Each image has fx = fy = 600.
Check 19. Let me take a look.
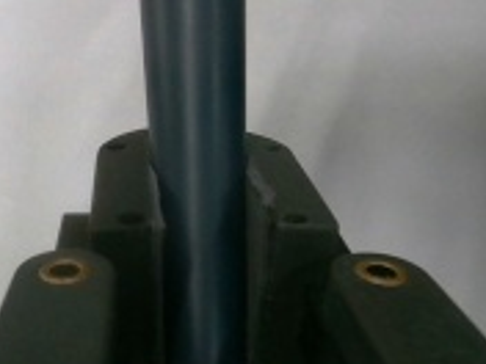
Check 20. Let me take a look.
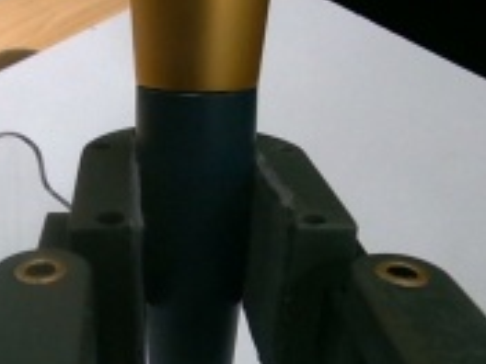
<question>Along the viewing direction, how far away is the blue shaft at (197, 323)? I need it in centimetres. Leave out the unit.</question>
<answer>10.6</answer>
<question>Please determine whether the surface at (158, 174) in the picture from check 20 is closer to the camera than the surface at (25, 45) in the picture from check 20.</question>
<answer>Yep</answer>
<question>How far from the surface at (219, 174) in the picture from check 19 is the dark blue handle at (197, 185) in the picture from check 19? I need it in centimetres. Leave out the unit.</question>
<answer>0.4</answer>
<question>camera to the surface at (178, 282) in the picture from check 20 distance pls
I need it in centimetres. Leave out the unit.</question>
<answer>10.3</answer>
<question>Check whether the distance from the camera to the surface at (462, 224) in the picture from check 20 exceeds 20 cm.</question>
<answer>Yep</answer>
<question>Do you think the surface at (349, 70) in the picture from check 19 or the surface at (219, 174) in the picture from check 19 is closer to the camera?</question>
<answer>surface at (219, 174) in the picture from check 19</answer>
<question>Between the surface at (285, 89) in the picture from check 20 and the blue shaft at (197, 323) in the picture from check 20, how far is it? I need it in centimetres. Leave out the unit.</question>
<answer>34.4</answer>
